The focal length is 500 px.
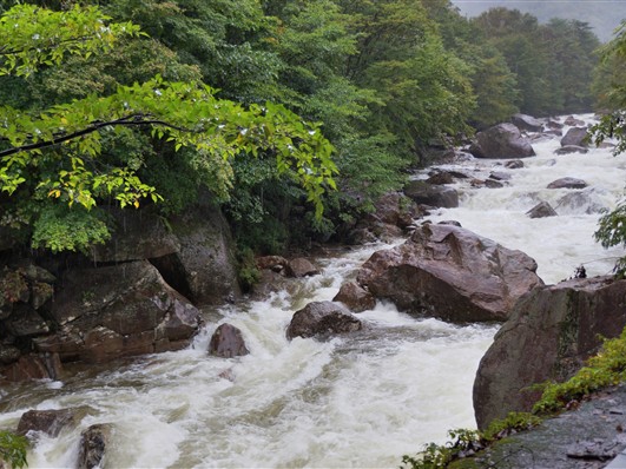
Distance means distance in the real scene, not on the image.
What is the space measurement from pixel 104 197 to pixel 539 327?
802cm

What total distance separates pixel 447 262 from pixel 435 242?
28.2 inches

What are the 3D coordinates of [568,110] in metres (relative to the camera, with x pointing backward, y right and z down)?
(-53.86, 27.29, -13.27)

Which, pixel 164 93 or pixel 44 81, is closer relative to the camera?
pixel 164 93

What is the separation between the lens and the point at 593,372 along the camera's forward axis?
3.78 meters

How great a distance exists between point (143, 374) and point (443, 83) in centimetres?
1931

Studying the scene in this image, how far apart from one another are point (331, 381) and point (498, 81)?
3342 cm

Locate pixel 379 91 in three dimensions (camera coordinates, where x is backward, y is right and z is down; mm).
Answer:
(-20380, 2677, -5813)

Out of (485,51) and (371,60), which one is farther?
(485,51)

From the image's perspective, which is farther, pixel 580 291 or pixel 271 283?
pixel 271 283

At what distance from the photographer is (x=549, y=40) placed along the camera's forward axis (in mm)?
57136

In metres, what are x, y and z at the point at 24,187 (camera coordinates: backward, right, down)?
(-9.37, -5.44, -0.88)

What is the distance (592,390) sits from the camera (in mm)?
3636

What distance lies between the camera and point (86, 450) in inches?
254

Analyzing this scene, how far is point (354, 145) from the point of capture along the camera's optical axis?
16.1 m

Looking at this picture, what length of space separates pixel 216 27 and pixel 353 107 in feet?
16.6

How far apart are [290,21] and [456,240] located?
31.3 feet

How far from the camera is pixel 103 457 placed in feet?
21.2

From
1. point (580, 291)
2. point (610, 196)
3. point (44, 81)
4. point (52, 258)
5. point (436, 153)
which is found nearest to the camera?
point (580, 291)

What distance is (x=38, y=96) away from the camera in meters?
8.53

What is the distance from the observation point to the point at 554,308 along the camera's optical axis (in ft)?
19.1

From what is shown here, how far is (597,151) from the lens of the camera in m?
28.7

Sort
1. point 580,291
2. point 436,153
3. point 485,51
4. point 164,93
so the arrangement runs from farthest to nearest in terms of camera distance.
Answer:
point 485,51, point 436,153, point 580,291, point 164,93
